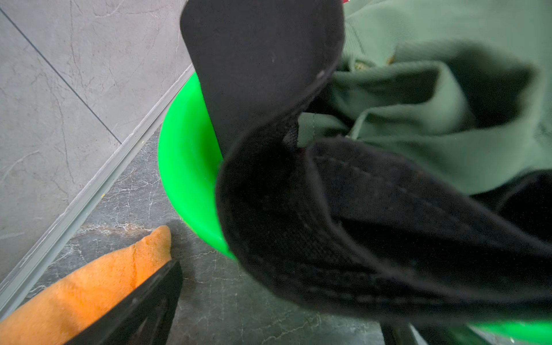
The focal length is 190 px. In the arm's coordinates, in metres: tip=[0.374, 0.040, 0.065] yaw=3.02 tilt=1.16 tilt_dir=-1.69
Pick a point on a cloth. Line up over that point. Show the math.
Cloth: at (73, 302)
Spot straight below the gripper: (276, 292)
Error right in the image ≈ -0.107 m
Error up in the image ≈ -0.010 m
Image right, in the arm's axes = (cos(yaw), sin(yaw)) = (cos(3.02), sin(3.02)) = (-0.993, 0.121)
Image up, in the arm's axes = (-sin(yaw), cos(yaw)) = (-0.121, -0.993)
Move = error right × image right + error up × image up = -0.107 × (-0.993, 0.121) + (-0.010) × (-0.121, -0.993) = (0.107, -0.003) m
Goal = tip + move = (0.374, 0.040) + (0.107, -0.003) = (0.481, 0.037) m
Distance to move = √(0.107² + (-0.003)²) = 0.107 m
Lined up already (within 0.02 m)? 0.107 ≥ 0.02, so no
